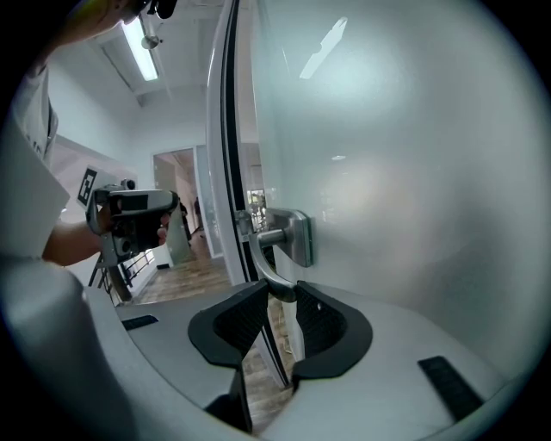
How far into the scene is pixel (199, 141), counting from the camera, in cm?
203.2
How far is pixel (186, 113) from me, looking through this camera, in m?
1.814
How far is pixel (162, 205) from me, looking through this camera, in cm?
13.6
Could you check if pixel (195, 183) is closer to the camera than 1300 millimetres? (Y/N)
N
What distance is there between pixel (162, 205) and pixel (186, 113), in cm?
310.6
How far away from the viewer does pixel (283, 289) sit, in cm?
9.7
